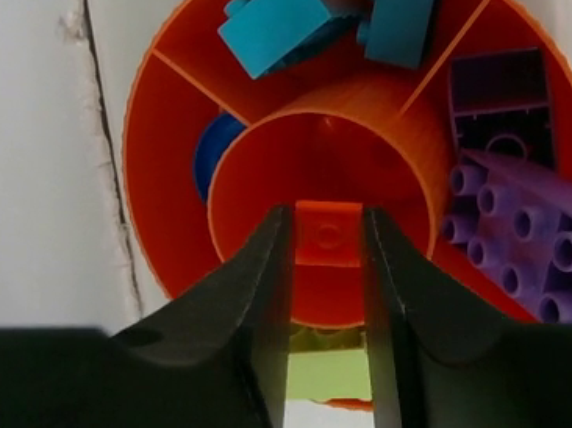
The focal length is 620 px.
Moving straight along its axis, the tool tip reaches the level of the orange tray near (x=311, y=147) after 0.069 m.
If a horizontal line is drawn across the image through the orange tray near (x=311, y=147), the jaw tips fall below it.
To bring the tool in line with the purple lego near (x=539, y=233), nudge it right.
